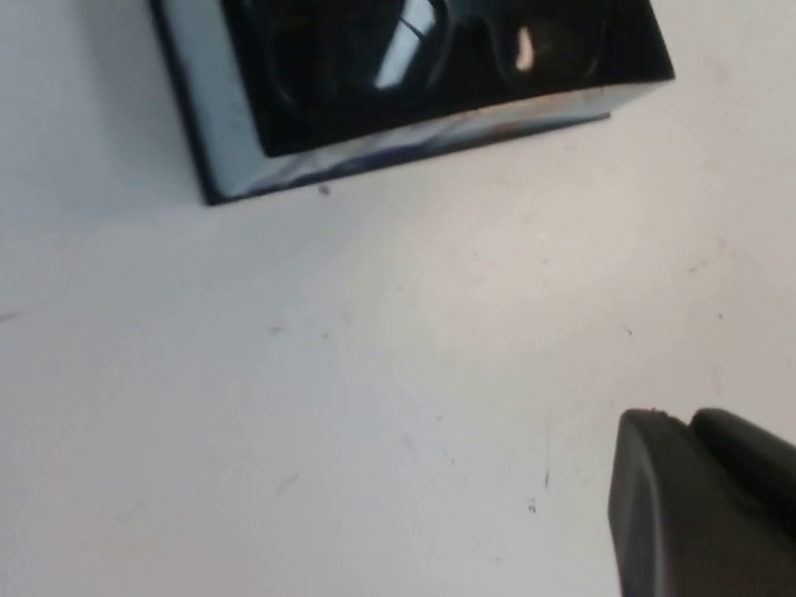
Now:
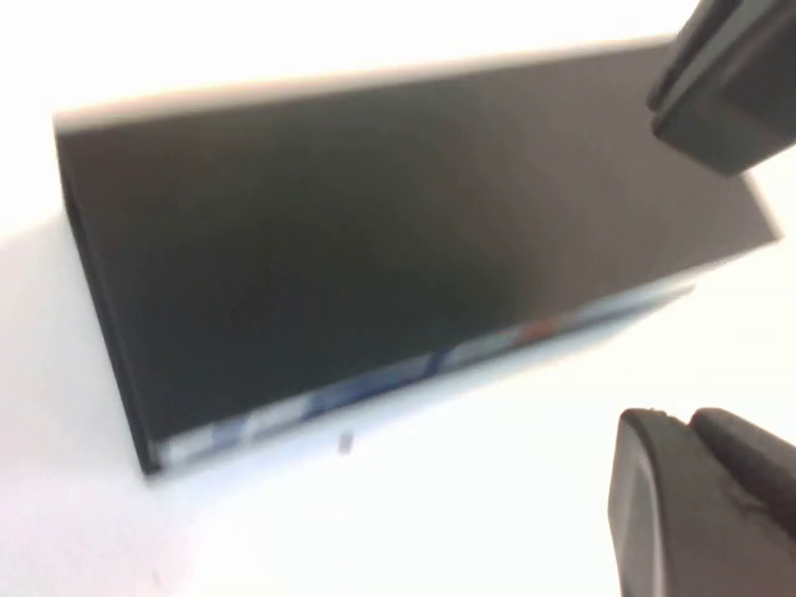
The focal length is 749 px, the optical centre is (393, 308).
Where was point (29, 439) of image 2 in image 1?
[79, 97]
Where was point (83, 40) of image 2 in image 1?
out of view
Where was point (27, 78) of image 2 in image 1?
out of view
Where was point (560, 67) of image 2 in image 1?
out of view
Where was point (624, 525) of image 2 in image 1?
on the gripper
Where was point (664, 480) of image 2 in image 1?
on the gripper
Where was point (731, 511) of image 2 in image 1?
on the gripper
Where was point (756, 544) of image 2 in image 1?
on the gripper
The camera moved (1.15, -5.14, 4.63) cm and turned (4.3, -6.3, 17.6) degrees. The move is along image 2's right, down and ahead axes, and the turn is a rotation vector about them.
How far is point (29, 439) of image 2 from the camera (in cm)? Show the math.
Same point in image 1: (79, 97)
Lens distortion: small
Without the rotation = (79, 97) rotated by (-4.3, 6.3, -17.6) degrees = (137, 249)
Shift in y = 249 - 439 = -190 px
Pixels from centre = 249 - 308 = -59 px
Depth = (focal length · move down - pixels from centre · move ahead) / shift = (749 · (-5.14) - (-59) · 4.63) / (-190) = (-3849.86 - (-273.17)) / (-190) = -3576.69 / (-190) = 18.8 cm
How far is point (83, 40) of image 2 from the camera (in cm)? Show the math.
Same point in image 1: out of view, so can't triangulate
Estimated depth ≈ 22.6 cm
